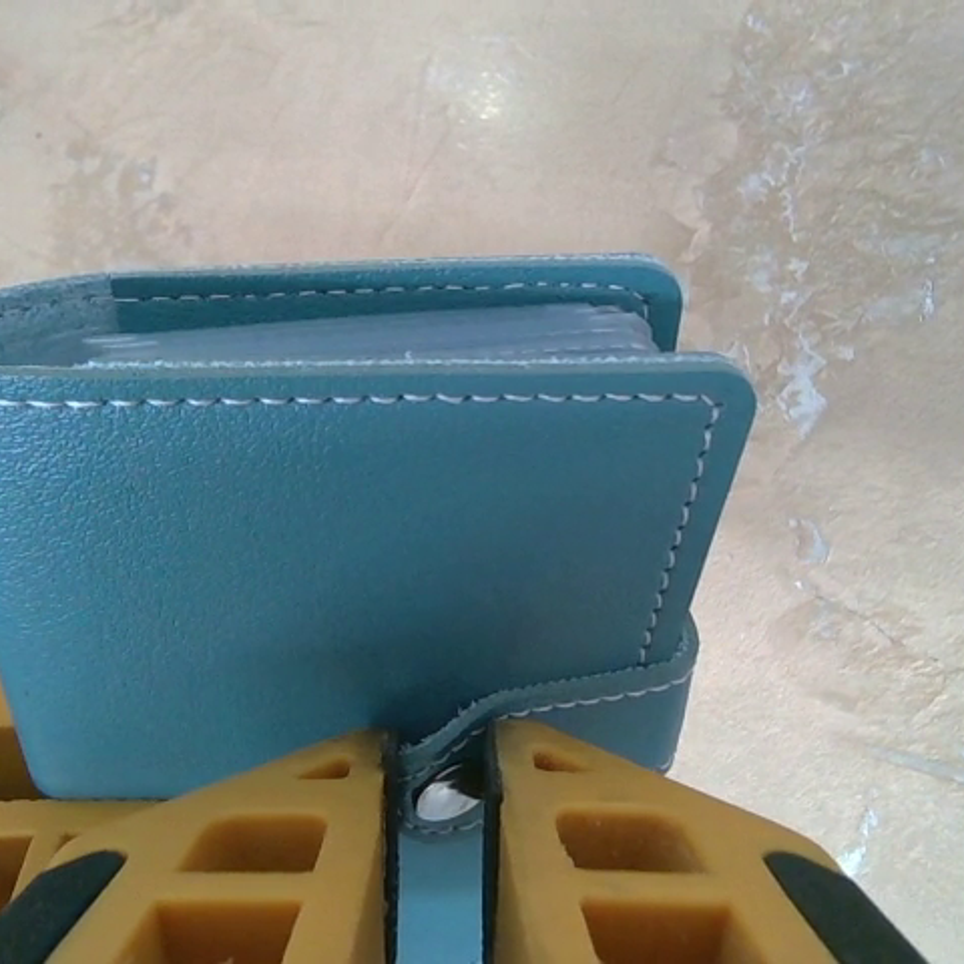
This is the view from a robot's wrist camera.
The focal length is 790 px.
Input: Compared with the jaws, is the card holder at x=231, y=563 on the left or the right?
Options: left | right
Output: left
